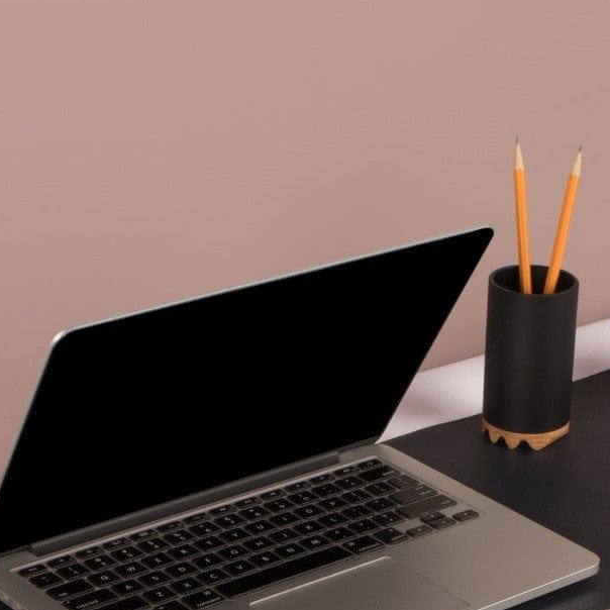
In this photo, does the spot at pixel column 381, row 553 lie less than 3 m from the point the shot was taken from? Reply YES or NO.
YES
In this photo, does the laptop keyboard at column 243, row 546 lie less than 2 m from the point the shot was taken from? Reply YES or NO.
YES
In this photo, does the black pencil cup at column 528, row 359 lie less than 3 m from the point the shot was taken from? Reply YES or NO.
YES
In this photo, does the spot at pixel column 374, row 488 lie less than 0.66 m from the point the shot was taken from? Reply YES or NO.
NO
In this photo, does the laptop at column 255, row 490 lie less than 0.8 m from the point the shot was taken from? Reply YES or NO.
NO
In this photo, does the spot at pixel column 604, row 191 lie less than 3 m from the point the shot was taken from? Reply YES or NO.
YES
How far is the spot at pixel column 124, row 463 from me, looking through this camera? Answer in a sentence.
By my estimate, the spot at pixel column 124, row 463 is 1.39 m from the camera.
